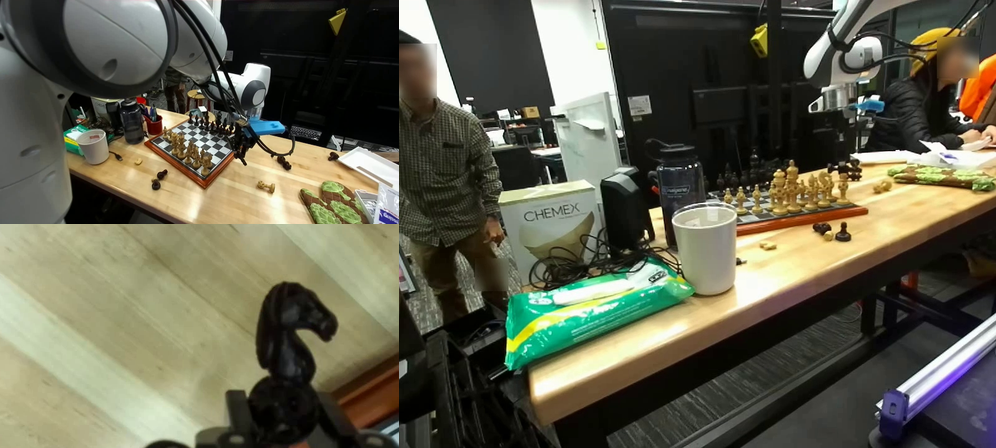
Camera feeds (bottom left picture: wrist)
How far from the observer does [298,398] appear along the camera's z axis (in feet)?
0.502

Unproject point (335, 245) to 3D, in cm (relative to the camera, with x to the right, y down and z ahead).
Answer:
(6.9, -4.6, 22.3)

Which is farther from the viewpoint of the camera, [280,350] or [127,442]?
[127,442]

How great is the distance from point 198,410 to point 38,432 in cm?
8.6

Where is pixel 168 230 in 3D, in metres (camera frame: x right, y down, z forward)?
(-0.015, -0.051, 0.216)

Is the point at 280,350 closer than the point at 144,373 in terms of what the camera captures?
Yes

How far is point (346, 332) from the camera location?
0.232 metres

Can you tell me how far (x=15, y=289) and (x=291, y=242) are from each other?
5.43 inches

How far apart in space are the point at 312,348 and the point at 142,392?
94 mm

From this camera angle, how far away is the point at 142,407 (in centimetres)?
23.1

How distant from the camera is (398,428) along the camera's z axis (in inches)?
8.82

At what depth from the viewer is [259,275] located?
8.78 inches

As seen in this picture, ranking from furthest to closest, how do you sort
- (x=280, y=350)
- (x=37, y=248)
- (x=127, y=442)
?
(x=127, y=442) > (x=37, y=248) > (x=280, y=350)

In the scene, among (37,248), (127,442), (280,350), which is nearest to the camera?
(280,350)

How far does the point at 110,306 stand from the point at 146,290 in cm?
2.0

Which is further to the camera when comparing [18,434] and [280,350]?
[18,434]

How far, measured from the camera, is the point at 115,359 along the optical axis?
22.5 centimetres

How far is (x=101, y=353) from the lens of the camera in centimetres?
22.4

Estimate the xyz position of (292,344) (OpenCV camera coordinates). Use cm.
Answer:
(3.4, 0.3, 16.0)

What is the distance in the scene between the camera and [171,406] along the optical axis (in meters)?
0.233

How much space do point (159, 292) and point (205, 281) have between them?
2.4cm

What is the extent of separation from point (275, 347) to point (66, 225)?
0.119 meters

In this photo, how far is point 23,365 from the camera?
0.729 ft
